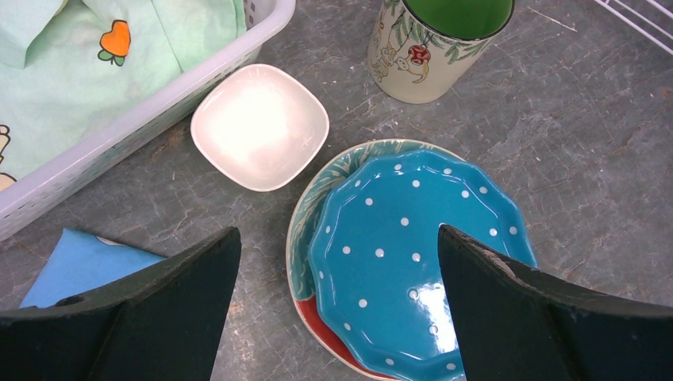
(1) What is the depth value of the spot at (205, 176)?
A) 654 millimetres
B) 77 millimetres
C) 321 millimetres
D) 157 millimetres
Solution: C
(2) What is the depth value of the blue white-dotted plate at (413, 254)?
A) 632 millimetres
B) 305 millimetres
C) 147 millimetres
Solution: B
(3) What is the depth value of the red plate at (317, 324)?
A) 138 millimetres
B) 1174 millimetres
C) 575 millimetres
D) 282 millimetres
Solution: D
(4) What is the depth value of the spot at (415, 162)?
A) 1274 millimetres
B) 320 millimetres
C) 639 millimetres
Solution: B
